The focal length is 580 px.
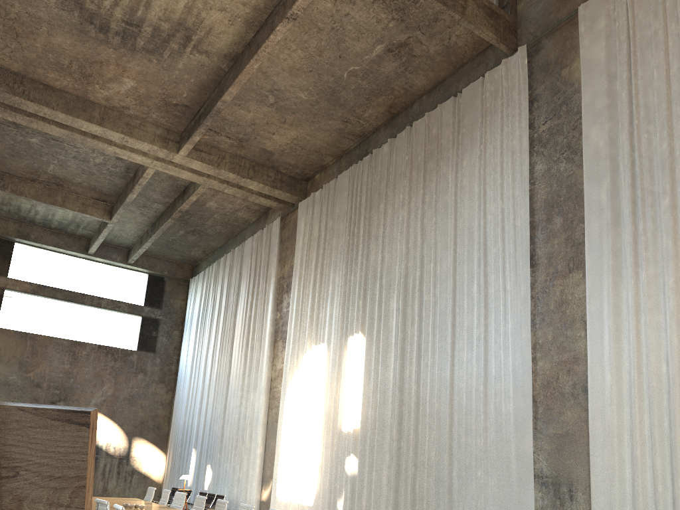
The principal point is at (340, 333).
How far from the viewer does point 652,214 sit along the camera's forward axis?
7.30 metres

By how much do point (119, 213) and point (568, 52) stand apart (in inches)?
531

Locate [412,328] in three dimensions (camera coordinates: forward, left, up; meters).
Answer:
(10.86, -1.35, 0.10)

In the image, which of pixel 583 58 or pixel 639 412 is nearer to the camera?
pixel 639 412

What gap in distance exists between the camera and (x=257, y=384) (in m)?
16.0

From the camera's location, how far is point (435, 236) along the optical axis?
1078 cm

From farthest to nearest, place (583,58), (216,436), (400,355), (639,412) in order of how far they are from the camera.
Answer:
(216,436) > (400,355) > (583,58) > (639,412)

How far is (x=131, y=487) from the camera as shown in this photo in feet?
70.0

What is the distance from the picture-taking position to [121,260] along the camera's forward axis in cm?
2214

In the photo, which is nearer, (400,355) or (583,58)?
(583,58)

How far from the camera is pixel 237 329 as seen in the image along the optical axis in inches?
710

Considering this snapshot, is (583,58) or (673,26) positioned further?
(583,58)

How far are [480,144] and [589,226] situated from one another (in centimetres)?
303

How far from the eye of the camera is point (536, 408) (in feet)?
27.5

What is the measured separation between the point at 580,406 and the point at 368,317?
5187mm

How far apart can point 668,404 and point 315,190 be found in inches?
434

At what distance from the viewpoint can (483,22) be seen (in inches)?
382

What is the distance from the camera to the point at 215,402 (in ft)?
60.2

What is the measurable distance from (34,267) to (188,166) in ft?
123

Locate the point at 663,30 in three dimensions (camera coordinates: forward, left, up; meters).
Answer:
(7.60, -4.21, 3.96)

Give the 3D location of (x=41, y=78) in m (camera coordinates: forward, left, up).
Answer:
(12.58, 6.43, 5.50)

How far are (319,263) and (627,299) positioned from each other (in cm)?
818

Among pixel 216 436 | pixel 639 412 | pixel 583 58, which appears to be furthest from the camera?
pixel 216 436
